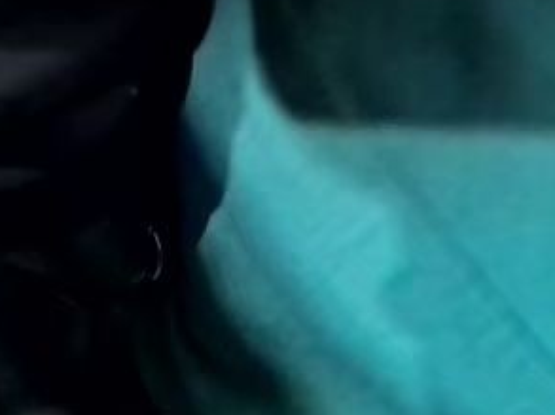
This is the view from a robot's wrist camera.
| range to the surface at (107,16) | 7 cm |
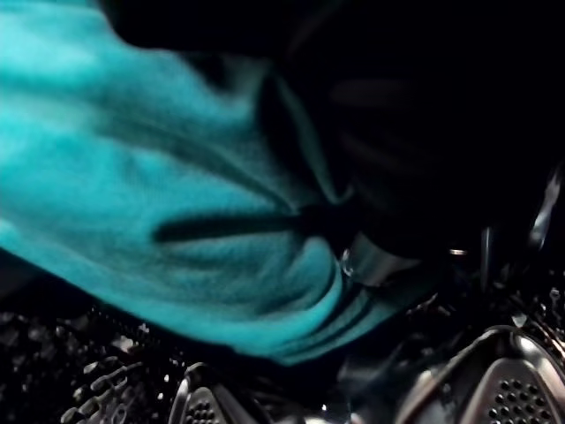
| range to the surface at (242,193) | 7 cm |
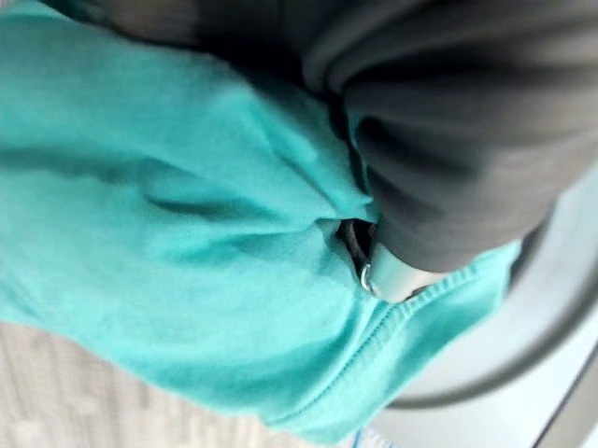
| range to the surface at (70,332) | 13 cm |
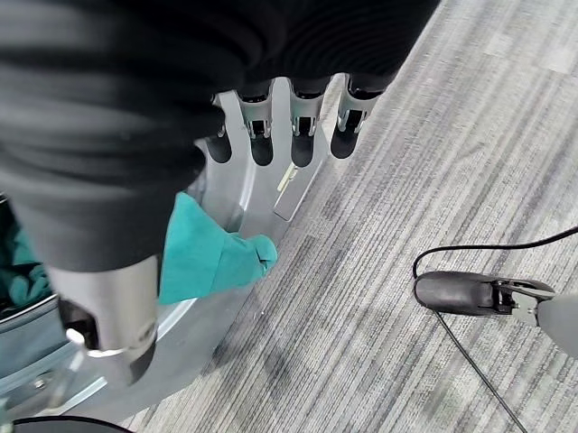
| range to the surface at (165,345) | 37 cm |
